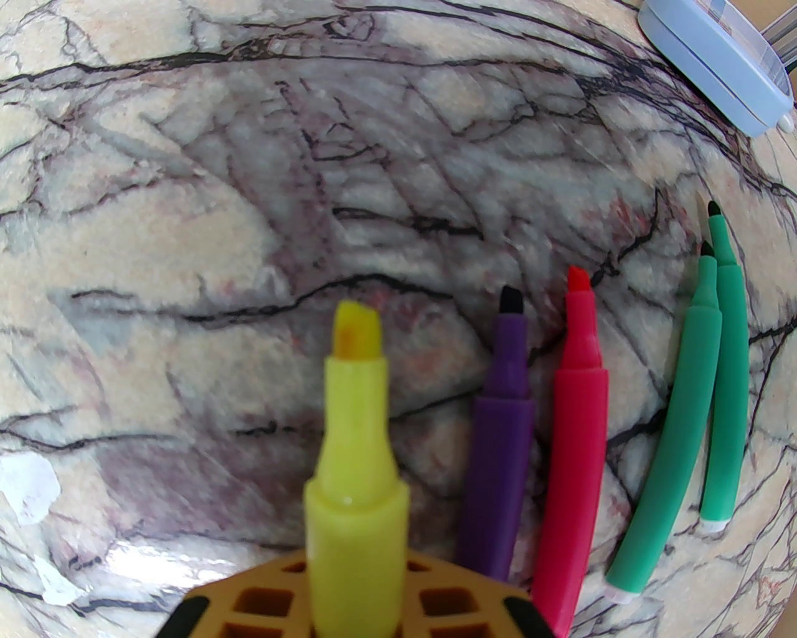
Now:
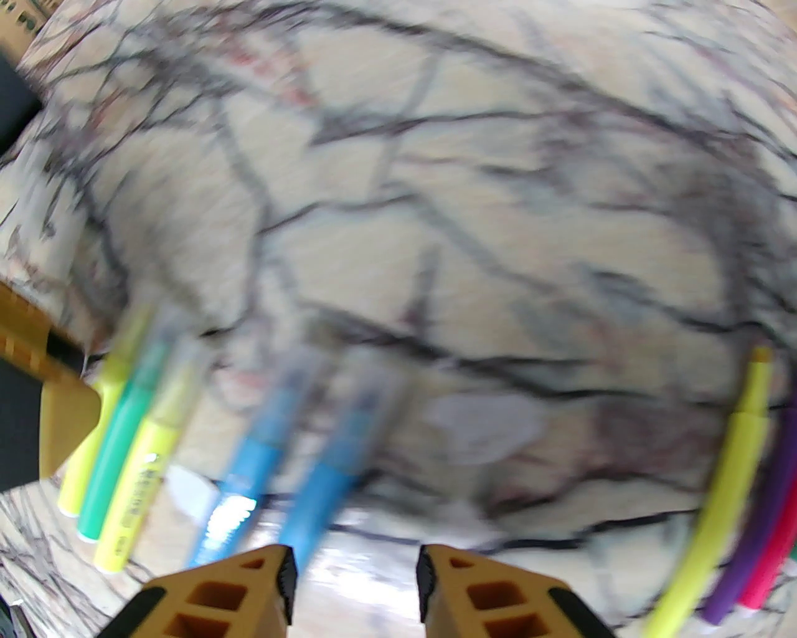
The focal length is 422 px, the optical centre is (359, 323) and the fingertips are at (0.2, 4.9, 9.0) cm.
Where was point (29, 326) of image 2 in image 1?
out of view
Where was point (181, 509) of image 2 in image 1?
out of view
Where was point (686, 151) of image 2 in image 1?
[211, 79]
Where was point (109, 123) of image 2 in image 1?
out of view
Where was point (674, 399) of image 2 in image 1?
[197, 433]
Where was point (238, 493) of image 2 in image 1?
out of view
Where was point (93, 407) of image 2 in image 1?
out of view
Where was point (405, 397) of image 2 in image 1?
out of view
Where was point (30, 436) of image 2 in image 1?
out of view
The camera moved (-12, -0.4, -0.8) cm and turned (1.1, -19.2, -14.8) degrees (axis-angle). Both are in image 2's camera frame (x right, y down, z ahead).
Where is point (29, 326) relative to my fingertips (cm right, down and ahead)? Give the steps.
In image 1: out of view, so can't triangulate
Depth ≈ 13.6 cm
Right of the camera ≈ -14.2 cm
Down from the camera ≈ 0.2 cm
From the fingertips = (right, down, depth) - fingertips = (-14.2, 0.2, 13.6) - (0.2, 4.9, 9.0) = (-14.4, -4.7, 4.6) cm
Would the fingertips close on that exact spot? no
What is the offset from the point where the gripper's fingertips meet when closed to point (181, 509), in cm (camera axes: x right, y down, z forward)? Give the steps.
In image 1: out of view, so can't triangulate
Depth ≈ 14.9 cm
Right of the camera ≈ -7.4 cm
Down from the camera ≈ 7.7 cm
From the fingertips = (right, down, depth) - fingertips = (-7.4, 7.7, 14.9) - (0.2, 4.9, 9.0) = (-7.6, 2.8, 5.9) cm
Would the fingertips close on that exact spot? no
